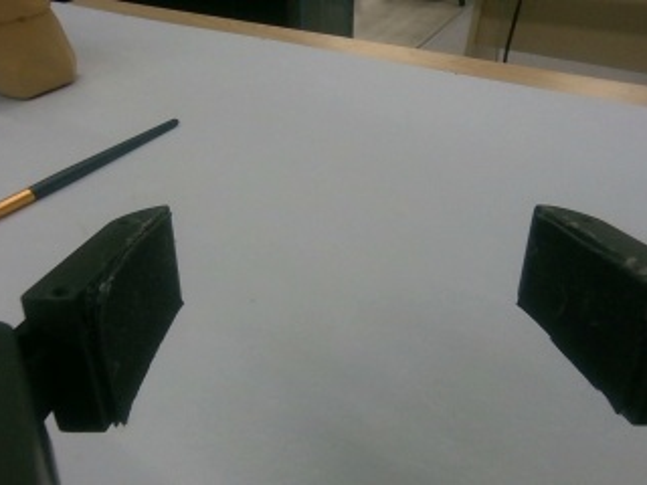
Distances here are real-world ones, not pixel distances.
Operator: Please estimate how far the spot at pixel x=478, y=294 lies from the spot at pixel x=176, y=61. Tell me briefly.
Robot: About 0.353 metres, straight-line.
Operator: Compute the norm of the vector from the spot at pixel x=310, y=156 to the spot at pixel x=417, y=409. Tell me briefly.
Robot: They're about 0.176 metres apart.
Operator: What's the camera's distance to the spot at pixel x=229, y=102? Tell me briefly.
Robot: The depth is 0.345 metres.
